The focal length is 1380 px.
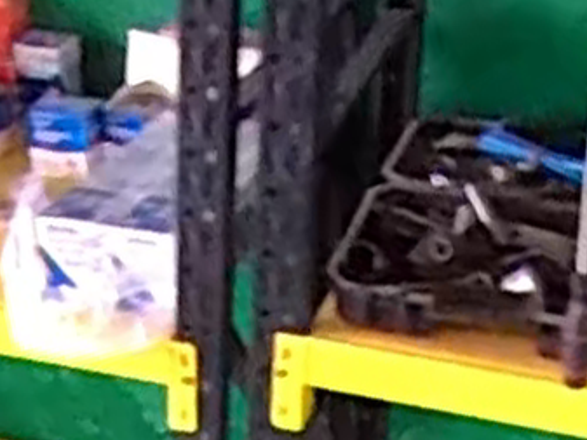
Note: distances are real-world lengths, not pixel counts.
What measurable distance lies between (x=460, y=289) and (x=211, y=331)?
24.2 cm

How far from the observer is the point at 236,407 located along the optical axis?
1333mm

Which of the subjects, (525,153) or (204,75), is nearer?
(204,75)

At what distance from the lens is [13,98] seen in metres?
1.73

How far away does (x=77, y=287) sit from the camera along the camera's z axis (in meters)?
1.29

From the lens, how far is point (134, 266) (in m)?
1.31

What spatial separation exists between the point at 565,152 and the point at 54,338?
0.60m

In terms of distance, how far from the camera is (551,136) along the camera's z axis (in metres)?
1.56

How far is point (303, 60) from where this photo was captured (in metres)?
1.07

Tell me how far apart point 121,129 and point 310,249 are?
487mm

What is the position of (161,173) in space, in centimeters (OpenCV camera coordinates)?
(-13.6, -4.9, 142.5)

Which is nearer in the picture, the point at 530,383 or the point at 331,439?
the point at 530,383

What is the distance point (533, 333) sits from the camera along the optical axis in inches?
45.75

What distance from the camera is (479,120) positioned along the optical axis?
163.4 centimetres

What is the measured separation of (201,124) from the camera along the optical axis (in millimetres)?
1247

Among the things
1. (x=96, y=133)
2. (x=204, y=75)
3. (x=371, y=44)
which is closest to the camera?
(x=204, y=75)

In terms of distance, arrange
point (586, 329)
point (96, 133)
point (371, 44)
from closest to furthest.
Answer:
point (586, 329) < point (371, 44) < point (96, 133)

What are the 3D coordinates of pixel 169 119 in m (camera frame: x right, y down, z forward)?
(-0.139, -0.114, 1.558)

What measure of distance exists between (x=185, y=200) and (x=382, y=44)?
1.110 ft

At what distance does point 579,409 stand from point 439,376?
12.4 cm

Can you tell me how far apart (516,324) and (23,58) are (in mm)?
808

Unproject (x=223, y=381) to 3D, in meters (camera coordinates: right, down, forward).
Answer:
(-0.066, 0.155, 1.327)

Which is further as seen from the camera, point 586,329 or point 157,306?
point 157,306
